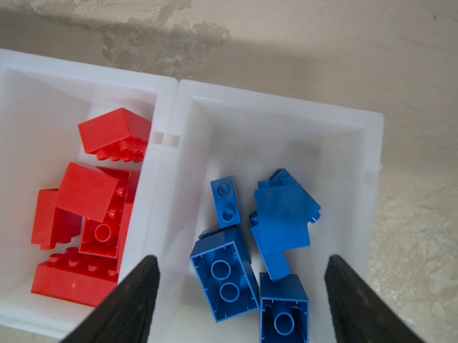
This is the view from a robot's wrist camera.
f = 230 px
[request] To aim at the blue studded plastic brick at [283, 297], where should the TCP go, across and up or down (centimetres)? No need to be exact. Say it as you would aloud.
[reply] Right three centimetres, down seven centimetres.
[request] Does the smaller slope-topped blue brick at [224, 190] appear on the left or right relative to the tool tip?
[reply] Left.
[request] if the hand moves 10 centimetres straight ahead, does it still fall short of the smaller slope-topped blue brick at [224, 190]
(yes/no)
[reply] No.
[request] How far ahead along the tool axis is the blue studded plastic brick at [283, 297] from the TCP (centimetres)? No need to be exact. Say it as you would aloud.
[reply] Three centimetres.
